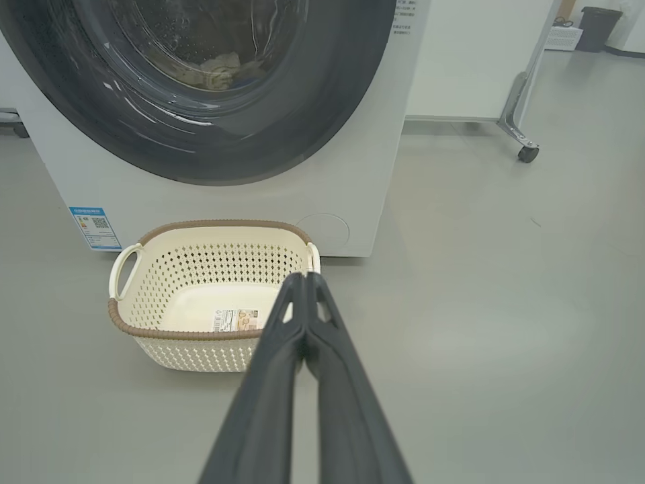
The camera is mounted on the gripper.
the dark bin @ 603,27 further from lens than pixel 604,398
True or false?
true
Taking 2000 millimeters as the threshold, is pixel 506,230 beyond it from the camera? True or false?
false
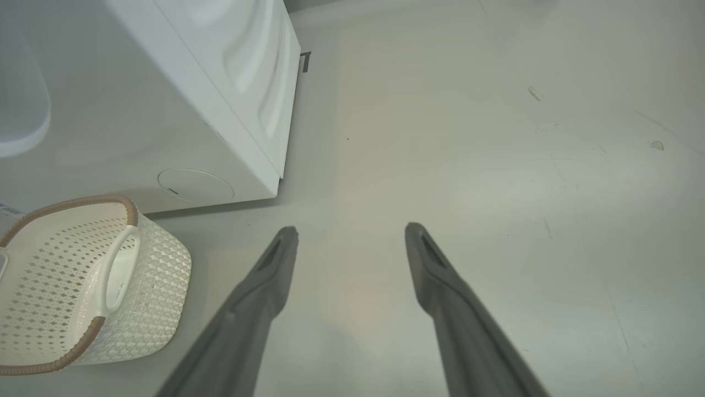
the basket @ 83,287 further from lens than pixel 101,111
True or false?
true
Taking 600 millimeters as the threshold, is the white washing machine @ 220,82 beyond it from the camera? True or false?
false
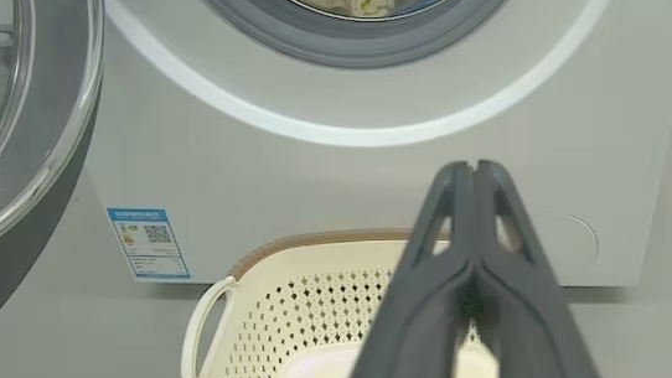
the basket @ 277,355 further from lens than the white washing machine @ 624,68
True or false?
true
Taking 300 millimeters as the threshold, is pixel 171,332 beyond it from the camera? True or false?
true
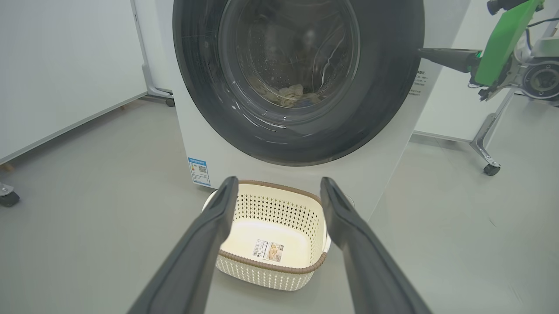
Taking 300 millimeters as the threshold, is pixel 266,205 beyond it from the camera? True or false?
true
